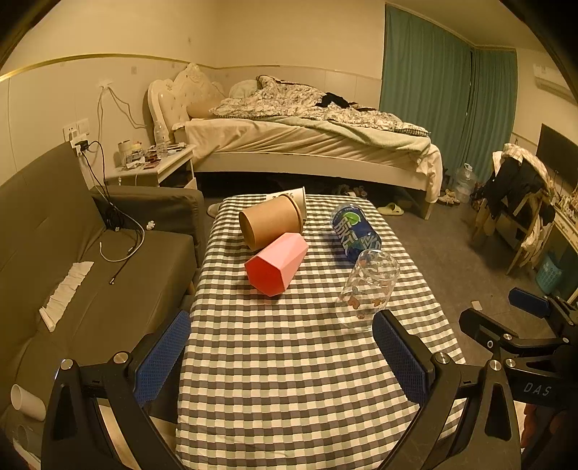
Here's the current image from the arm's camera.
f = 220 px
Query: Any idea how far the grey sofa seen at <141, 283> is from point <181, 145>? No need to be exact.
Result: 90 centimetres
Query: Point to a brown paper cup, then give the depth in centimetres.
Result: <271, 222>, 36 centimetres
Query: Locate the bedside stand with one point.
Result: <151, 167>
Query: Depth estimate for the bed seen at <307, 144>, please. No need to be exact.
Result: 129 centimetres
